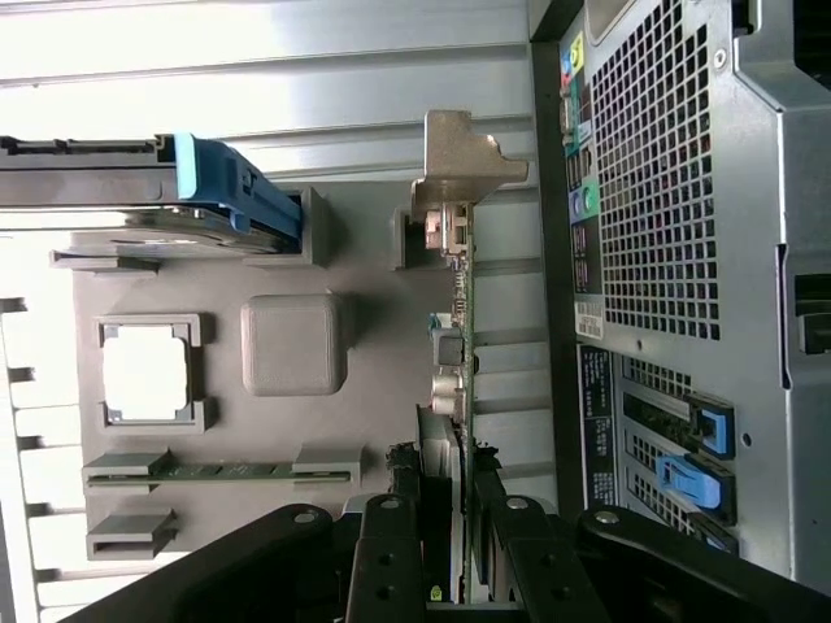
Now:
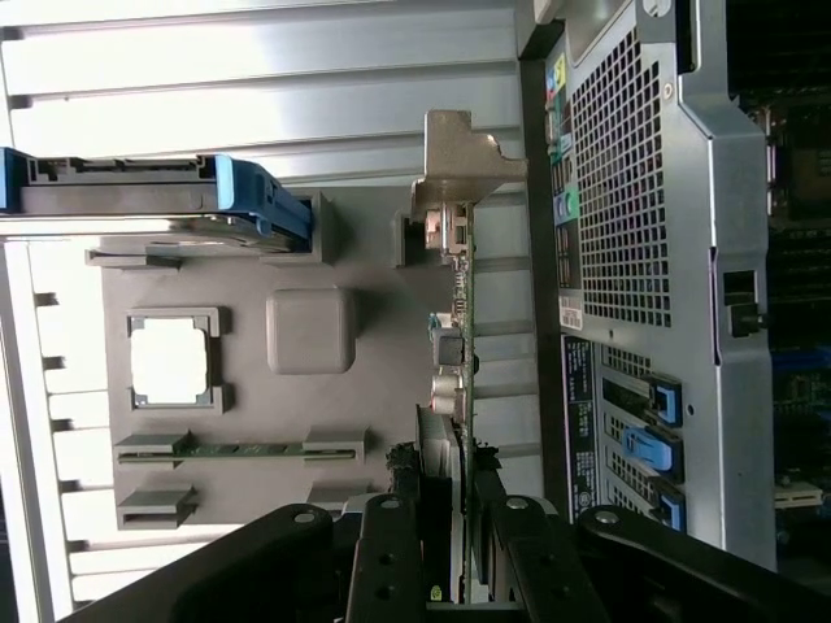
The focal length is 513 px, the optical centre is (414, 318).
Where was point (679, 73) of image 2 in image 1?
[735, 35]
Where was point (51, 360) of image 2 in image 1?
[18, 371]
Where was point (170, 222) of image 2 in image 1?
[127, 215]
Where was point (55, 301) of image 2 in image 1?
[23, 307]
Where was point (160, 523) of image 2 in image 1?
[135, 552]
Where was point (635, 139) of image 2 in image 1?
[673, 120]
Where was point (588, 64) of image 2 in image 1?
[612, 40]
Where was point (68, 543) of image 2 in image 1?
[36, 572]
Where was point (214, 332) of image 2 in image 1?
[195, 342]
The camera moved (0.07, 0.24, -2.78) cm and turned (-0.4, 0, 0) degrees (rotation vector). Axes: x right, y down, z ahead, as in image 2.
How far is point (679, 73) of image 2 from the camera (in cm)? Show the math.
Match in image 1: (735, 35)
Lens distortion: small
Corrected for the turn = (735, 35) rotated by (0.4, 0, 0) degrees = (736, 30)
Parallax in x = 736 - 679 = 57 px
Pixels from centre = 736 - 414 = 322 px
Depth = (focal length * move right - pixels from centre * move ahead) / parallax = (513 * 0.07 - 322 * (-2.78)) / 57 = (35.91 - (-895.16)) / 57 = 931.07 / 57 = 16.3 cm
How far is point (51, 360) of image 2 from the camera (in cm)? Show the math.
Match in image 1: (18, 371)
Lens distortion: small
Corrected for the turn = (18, 371) rotated by (0.4, 0, 0) degrees = (18, 367)
Parallax in x = 18 - 51 = -33 px
Pixels from centre = 18 - 414 = -396 px
Depth = (focal length * move right - pixels from centre * move ahead) / parallax = (513 * 0.07 - (-396) * (-2.78)) / (-33) = (35.91 - 1100.88) / (-33) = -1064.97 / (-33) = 32.3 cm
